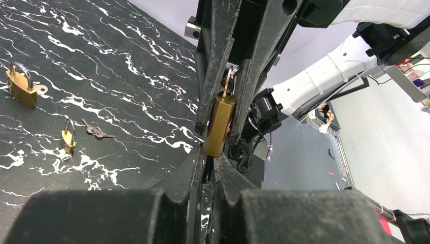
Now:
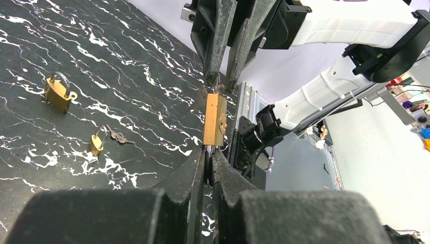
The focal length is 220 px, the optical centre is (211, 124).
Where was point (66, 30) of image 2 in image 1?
[35, 19]
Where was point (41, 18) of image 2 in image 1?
[5, 6]
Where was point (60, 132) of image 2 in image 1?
[27, 129]
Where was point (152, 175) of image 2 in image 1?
[135, 170]
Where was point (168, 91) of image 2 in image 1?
[153, 80]
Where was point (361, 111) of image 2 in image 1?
[369, 92]
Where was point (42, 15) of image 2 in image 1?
[6, 4]
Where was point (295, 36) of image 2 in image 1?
moved
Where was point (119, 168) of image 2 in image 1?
[97, 165]
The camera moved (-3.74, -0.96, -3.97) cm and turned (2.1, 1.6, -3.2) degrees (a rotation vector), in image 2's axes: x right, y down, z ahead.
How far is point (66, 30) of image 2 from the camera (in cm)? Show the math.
Match in image 1: (35, 19)
Lens distortion: small
With the camera's turn undone = (35, 19) rotated by (-2.1, -1.6, 3.2) degrees = (34, 17)
Disparity in x = 34 - 66 = -32 px
Pixels from centre = 34 - 211 = -177 px
Depth = (focal length * move right - pixels from centre * move ahead) / disparity = (220 * (-3.74) - (-177) * (-3.97)) / (-32) = (-822.8 - 702.69) / (-32) = -1525.49 / (-32) = 47.7 cm
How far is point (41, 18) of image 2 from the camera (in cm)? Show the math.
Match in image 1: (5, 6)
Lens distortion: small
With the camera's turn undone = (5, 6) rotated by (-2.1, -1.6, 3.2) degrees = (4, 2)
Disparity in x = 4 - 41 = -37 px
Pixels from centre = 4 - 211 = -207 px
Depth = (focal length * move right - pixels from centre * move ahead) / disparity = (220 * (-3.74) - (-207) * (-3.97)) / (-37) = (-822.8 - 821.79) / (-37) = -1644.59 / (-37) = 44.4 cm
